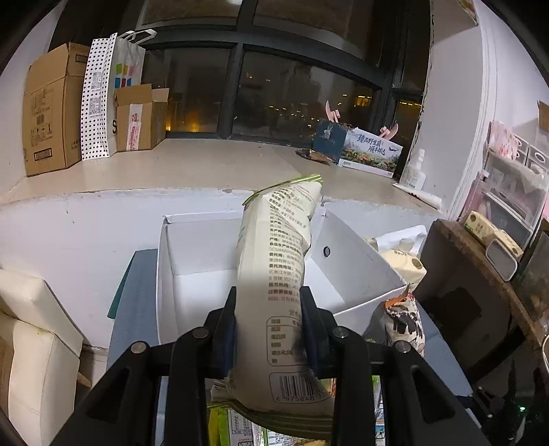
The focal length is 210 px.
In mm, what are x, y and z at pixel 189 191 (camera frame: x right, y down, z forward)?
(-141, -80, 340)

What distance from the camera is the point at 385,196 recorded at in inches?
20.71

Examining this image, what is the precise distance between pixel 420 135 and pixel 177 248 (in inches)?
36.76

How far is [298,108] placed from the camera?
791mm

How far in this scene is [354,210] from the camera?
449 mm

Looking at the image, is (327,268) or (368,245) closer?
(368,245)

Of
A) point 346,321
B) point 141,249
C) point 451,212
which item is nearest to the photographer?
point 346,321

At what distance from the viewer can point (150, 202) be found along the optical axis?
12.92 inches

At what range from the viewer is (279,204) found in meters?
0.149

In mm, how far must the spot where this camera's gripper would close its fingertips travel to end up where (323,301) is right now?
251

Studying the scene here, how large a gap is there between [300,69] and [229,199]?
0.748 meters

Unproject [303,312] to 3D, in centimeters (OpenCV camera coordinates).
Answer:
(1.5, 3.4, 9.2)

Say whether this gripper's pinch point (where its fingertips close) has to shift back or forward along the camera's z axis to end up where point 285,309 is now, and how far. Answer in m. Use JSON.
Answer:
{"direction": "back", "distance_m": 0.038}

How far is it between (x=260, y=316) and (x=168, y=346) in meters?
0.043

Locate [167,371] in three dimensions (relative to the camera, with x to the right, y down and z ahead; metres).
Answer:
(-0.040, 0.051, 0.062)

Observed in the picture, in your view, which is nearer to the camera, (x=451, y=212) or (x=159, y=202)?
(x=159, y=202)

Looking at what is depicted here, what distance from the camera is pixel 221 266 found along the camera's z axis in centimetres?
36.3

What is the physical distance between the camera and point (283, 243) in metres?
0.127

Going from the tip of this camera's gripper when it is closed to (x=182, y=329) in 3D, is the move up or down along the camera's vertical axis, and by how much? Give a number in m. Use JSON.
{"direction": "down", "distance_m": 0.093}

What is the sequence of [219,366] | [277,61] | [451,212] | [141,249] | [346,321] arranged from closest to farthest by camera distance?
[219,366] → [346,321] → [141,249] → [451,212] → [277,61]

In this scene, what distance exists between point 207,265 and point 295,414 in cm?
30.8

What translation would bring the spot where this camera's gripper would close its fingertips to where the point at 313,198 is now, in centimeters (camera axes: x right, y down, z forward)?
(3.4, -6.6, 3.5)

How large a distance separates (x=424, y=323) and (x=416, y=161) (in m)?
0.628

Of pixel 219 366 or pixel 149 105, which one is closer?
pixel 219 366

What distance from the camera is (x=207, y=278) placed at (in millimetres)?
349

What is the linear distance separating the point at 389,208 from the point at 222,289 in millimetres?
436

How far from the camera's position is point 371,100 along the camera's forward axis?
31.83 inches
